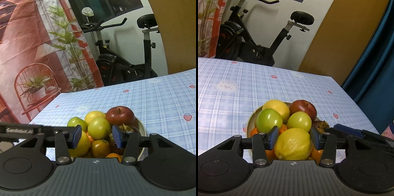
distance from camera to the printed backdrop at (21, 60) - 77 centimetres
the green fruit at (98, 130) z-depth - 21 centimetres
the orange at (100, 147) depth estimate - 19 centimetres
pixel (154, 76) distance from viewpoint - 100 centimetres
